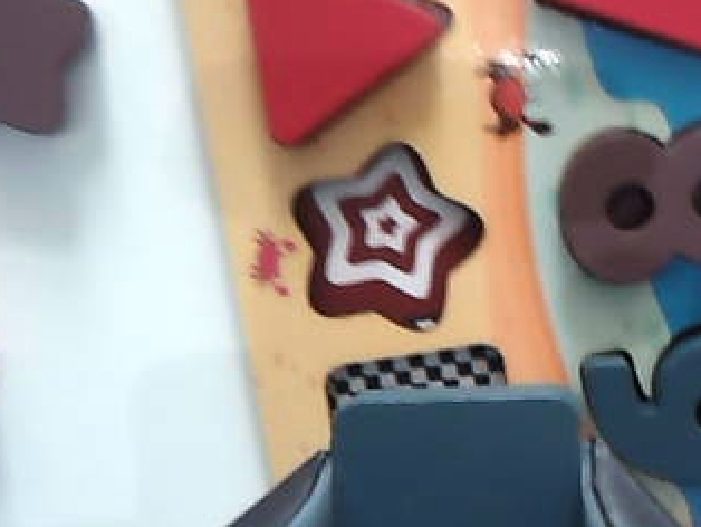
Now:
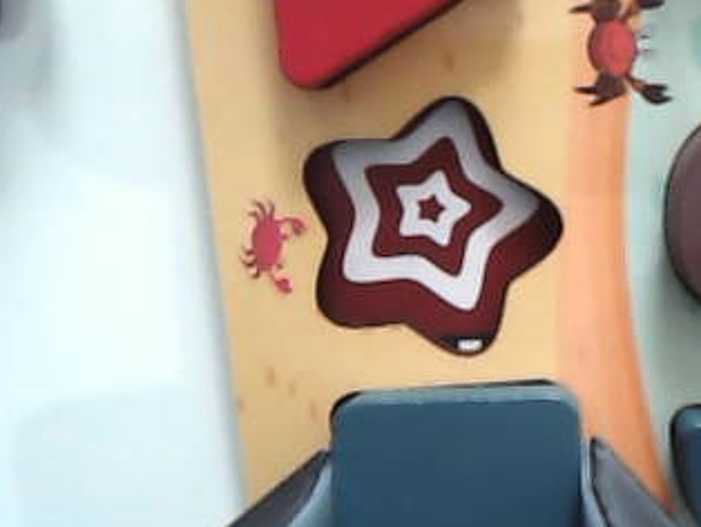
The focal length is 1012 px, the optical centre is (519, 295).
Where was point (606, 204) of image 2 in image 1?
[515, 210]
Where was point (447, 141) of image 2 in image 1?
[396, 175]
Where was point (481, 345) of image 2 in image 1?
[433, 322]
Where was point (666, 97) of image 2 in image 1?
[550, 129]
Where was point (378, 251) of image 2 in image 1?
[351, 260]
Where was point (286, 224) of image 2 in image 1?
[281, 245]
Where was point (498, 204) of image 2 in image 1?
[437, 218]
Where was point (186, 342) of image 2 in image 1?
[216, 339]
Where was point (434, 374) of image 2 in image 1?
[399, 346]
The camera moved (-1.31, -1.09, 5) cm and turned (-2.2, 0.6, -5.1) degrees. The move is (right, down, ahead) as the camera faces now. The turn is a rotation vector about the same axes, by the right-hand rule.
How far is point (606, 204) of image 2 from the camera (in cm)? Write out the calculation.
Same point in image 1: (515, 210)
Lens distortion: small
With the camera's turn undone = (515, 210) rotated by (2.2, -0.6, 5.1) degrees = (514, 170)
Disparity in x = 514 − 606 = -92 px
Pixels from centre = 514 − 519 = -5 px
Depth = (focal length × move right − pixels from centre × move ahead) / disparity = (1012 × (-1.31) − (-5) × 5) / (-92) = (-1325.72 − (-25)) / (-92) = -1300.72 / (-92) = 14.1 cm
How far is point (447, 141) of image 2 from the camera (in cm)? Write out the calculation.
Same point in image 1: (396, 175)
Lens distortion: small
With the camera's turn undone = (396, 175) rotated by (2.2, -0.6, 5.1) degrees = (398, 124)
Disparity in x = 398 − 447 = -49 px
Pixels from centre = 398 − 519 = -121 px
Depth = (focal length × move right − pixels from centre × move ahead) / disparity = (1012 × (-1.31) − (-121) × 5) / (-49) = (-1325.72 − (-605)) / (-49) = -720.72 / (-49) = 14.7 cm
